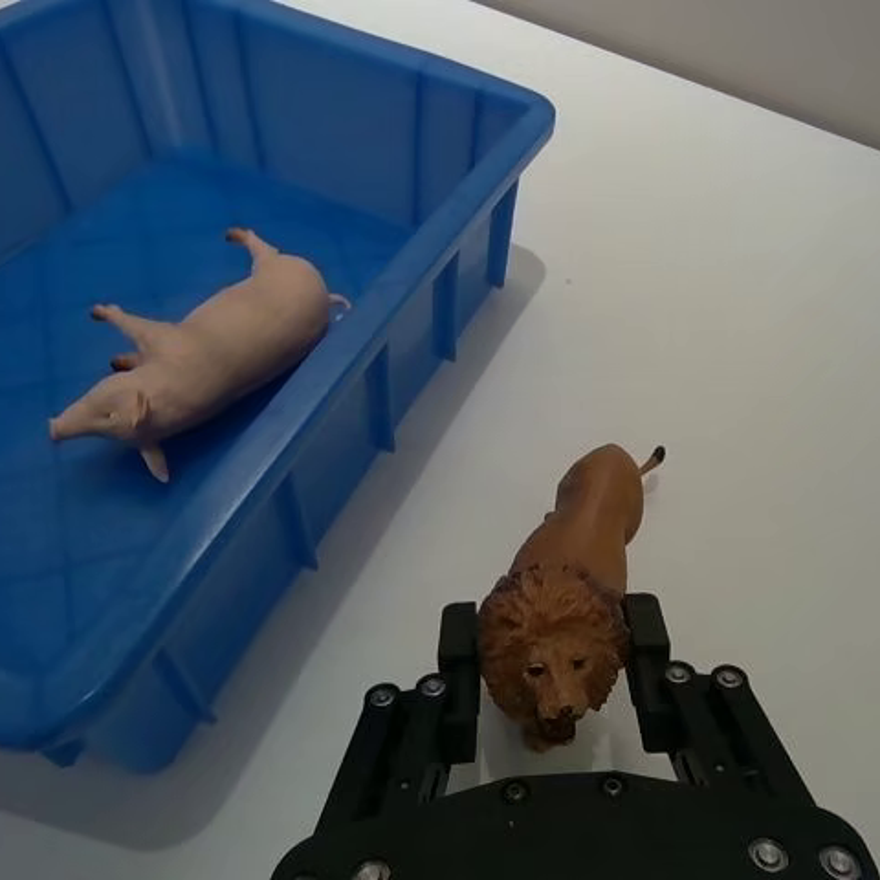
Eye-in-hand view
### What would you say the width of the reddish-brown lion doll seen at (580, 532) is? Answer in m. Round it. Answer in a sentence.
Measured across, the reddish-brown lion doll seen at (580, 532) comes to 0.03 m.

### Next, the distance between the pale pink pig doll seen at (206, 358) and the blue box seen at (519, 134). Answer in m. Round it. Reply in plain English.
Straight-line distance, the pale pink pig doll seen at (206, 358) to the blue box seen at (519, 134): 0.12 m.

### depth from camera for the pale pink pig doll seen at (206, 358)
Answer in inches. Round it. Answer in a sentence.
The pale pink pig doll seen at (206, 358) appears at a camera distance of 8 in.

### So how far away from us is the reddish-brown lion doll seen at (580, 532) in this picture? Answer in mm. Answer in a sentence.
The range from the camera to the reddish-brown lion doll seen at (580, 532) is 168 mm.

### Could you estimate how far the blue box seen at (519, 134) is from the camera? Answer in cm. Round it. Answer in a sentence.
The blue box seen at (519, 134) appears at a camera distance of 23 cm.

